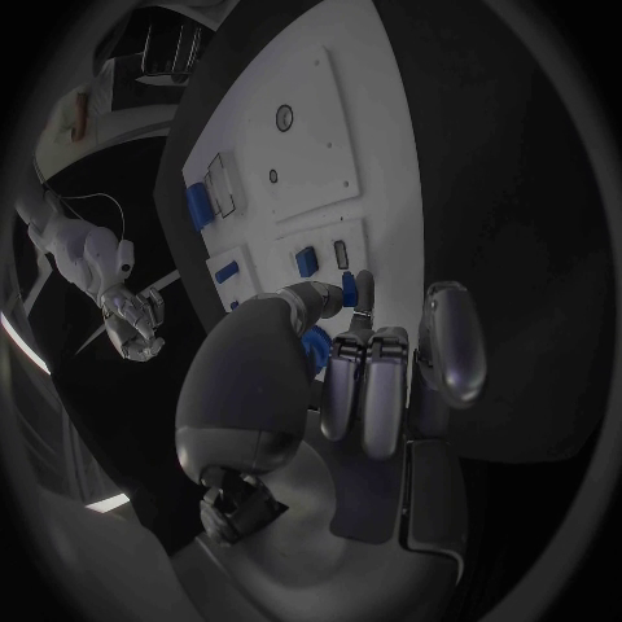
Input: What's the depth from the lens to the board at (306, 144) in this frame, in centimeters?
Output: Approximately 12.7 centimeters.
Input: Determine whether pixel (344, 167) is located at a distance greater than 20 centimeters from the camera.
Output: No.
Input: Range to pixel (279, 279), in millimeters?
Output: Approximately 230 millimeters.
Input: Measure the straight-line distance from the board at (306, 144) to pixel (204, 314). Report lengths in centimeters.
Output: Approximately 53.2 centimeters.
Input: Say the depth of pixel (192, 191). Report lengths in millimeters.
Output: Approximately 214 millimeters.
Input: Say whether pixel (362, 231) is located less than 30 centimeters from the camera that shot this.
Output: Yes.
